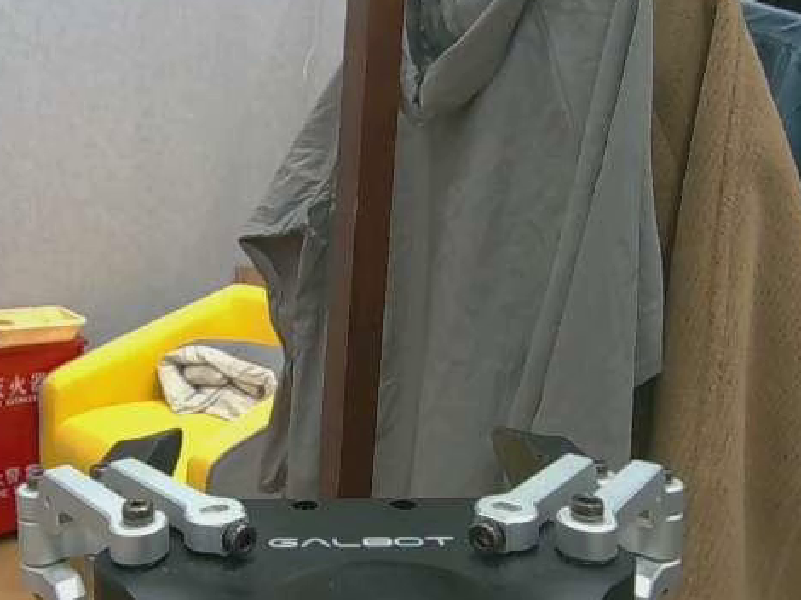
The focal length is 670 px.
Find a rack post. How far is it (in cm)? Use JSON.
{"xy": [367, 99], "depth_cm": 54.3}
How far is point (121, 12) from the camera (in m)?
2.194
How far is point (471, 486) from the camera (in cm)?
50.1
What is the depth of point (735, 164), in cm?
44.2
